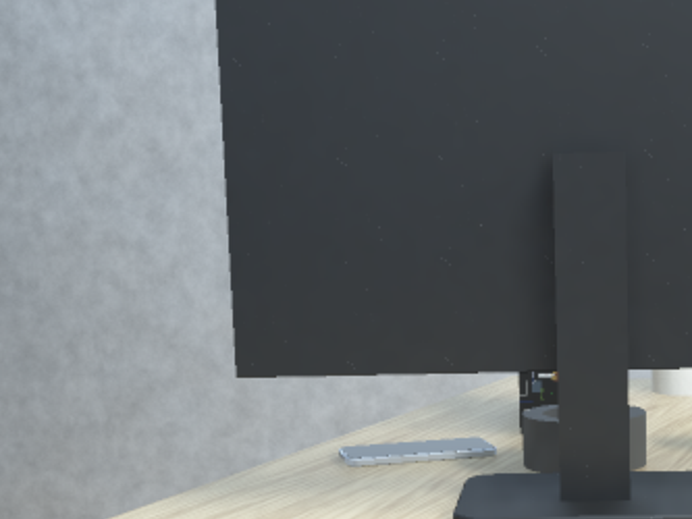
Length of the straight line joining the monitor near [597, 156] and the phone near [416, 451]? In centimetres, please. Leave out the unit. 39.6
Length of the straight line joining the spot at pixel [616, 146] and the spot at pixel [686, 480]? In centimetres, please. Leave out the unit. 28.4
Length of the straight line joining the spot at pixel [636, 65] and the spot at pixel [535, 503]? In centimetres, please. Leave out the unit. 34.7
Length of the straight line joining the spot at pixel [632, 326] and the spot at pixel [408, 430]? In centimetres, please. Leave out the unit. 46.0
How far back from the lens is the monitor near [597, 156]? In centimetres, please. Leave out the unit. 110.5
